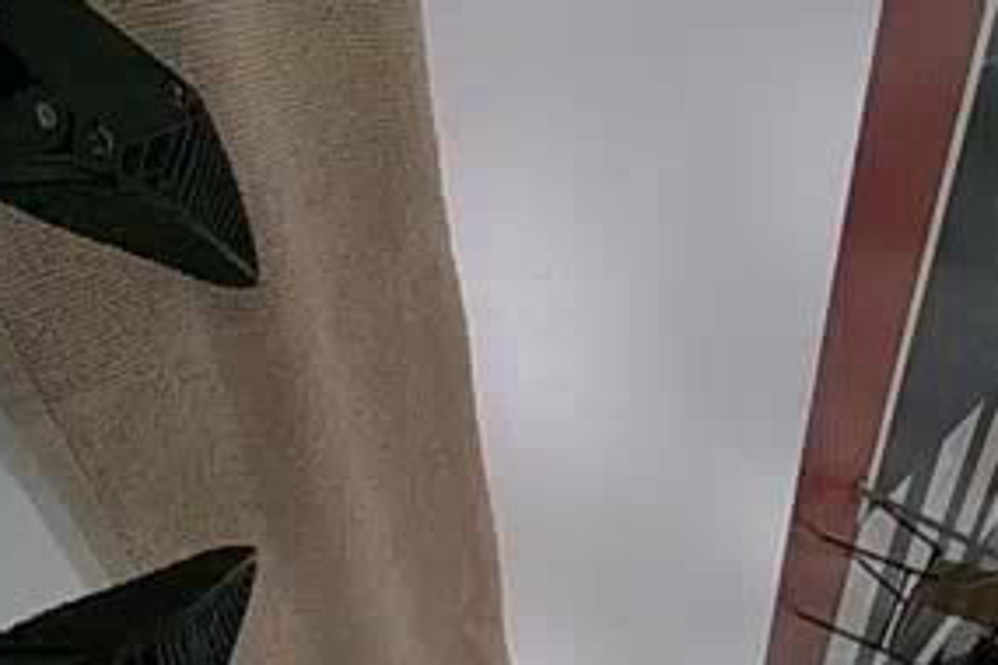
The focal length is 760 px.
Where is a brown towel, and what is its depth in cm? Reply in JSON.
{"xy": [236, 414], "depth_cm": 26.0}
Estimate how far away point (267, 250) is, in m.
0.24
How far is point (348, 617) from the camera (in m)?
0.32
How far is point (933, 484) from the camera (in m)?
4.27
